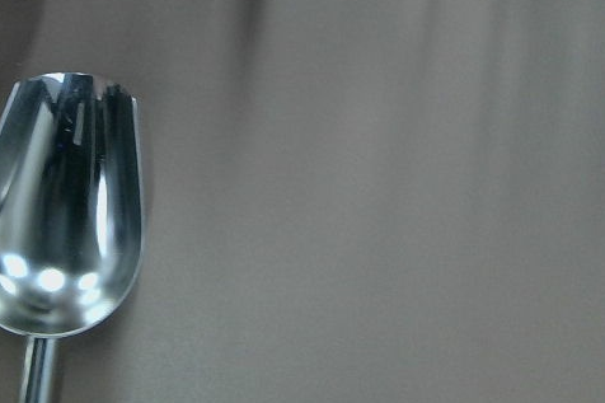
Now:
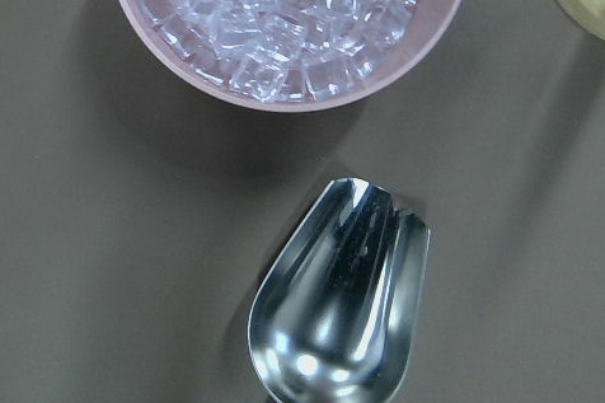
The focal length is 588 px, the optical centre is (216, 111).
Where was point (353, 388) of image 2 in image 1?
[102, 288]
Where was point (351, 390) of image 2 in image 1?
[100, 291]
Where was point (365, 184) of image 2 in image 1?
[60, 76]
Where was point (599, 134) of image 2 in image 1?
out of view
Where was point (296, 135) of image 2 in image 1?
out of view
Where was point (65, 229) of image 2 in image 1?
out of view
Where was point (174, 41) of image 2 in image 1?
out of view
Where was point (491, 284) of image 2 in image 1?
[231, 131]
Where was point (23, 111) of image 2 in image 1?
out of view
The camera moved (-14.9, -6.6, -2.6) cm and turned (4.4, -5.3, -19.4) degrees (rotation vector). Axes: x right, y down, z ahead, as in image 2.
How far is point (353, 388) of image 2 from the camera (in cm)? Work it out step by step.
Match in image 1: (102, 288)
Lens distortion: small
Without the rotation = (102, 288) rotated by (-4.4, 5.3, 19.4) degrees = (95, 294)
Disparity in x = 95 - 353 = -258 px
Pixels from centre = 95 - 216 = -121 px
Depth = (focal length · move right - pixels from centre · move ahead) / disparity = (588 · (-14.9) - (-121) · (-2.6)) / (-258) = (-8761.2 - 314.6) / (-258) = -9075.8 / (-258) = 35.2 cm
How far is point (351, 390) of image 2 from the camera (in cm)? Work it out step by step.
Match in image 1: (100, 291)
Lens distortion: small
Without the rotation = (100, 291) rotated by (-4.4, 5.3, 19.4) degrees = (92, 296)
Disparity in x = 92 - 351 = -259 px
Pixels from centre = 92 - 216 = -124 px
Depth = (focal length · move right - pixels from centre · move ahead) / disparity = (588 · (-14.9) - (-124) · (-2.6)) / (-259) = (-8761.2 - 322.4) / (-259) = -9083.6 / (-259) = 35.1 cm
